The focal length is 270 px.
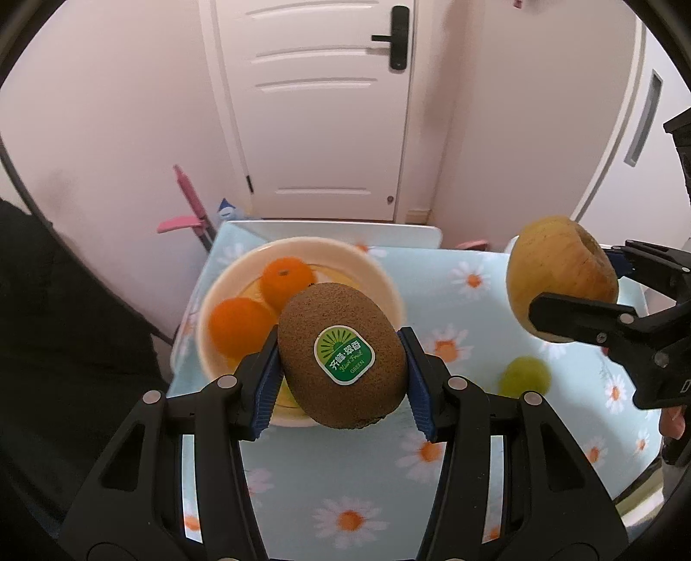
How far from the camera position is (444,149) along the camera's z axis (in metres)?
1.07

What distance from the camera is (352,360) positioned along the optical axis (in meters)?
0.09

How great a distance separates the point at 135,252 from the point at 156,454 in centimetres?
78.7

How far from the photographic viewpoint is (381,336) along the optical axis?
0.10 m

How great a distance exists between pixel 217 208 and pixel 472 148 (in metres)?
1.07

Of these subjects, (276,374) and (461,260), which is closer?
(276,374)

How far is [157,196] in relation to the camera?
677 mm

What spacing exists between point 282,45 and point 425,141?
73.1 cm

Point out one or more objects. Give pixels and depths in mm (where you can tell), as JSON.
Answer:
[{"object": "white door", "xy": [319, 108], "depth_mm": 961}, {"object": "cream bowl", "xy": [380, 280], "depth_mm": 267}, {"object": "apple", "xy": [562, 280], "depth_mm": 91}, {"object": "table", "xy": [431, 496]}, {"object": "brown kiwi", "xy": [341, 358], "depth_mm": 88}]

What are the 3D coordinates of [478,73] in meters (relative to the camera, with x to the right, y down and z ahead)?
(0.441, -0.621, 0.616)

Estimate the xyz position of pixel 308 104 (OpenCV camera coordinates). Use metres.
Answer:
(-0.142, -0.657, 0.947)

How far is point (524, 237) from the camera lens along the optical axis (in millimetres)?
116

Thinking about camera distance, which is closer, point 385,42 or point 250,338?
point 250,338

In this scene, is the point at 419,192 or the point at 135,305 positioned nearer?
the point at 135,305

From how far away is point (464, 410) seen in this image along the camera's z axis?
2.54 inches

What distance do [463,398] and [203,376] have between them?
0.815ft

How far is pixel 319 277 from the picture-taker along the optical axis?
0.30 m

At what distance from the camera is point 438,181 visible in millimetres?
1193
